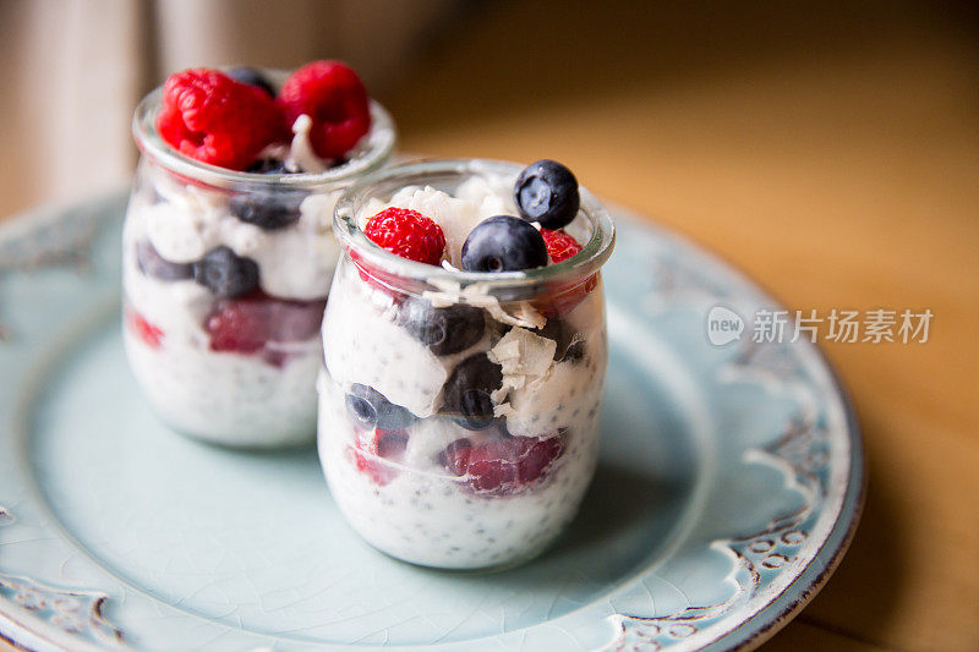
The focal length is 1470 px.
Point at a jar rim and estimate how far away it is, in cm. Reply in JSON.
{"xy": [465, 278], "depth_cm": 31.2}
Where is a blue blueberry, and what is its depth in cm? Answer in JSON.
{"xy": [503, 246], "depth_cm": 31.4}
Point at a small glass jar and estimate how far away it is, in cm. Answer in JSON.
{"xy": [461, 383], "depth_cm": 31.6}
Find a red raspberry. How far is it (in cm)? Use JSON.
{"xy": [217, 118], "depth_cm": 35.0}
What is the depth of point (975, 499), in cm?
39.4
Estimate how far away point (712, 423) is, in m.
0.41
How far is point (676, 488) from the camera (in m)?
0.39
